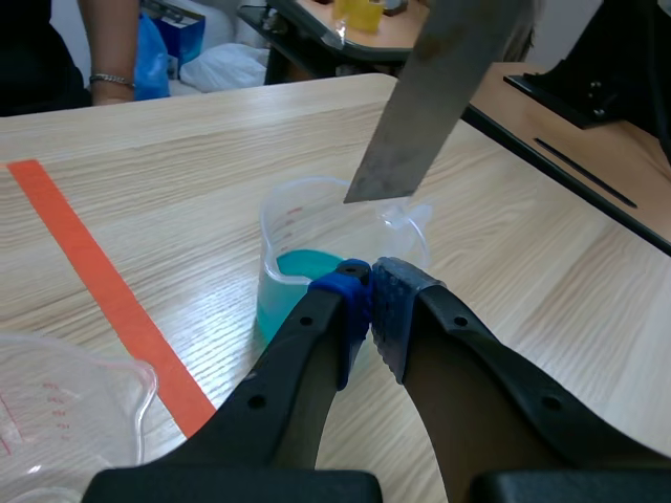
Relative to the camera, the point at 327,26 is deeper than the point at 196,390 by 20.9 inches.
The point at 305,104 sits 20.6 inches from the camera.
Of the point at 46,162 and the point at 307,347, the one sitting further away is the point at 46,162.
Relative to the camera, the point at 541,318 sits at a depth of 14.3 inches.
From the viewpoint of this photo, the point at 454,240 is 16.0 inches away.
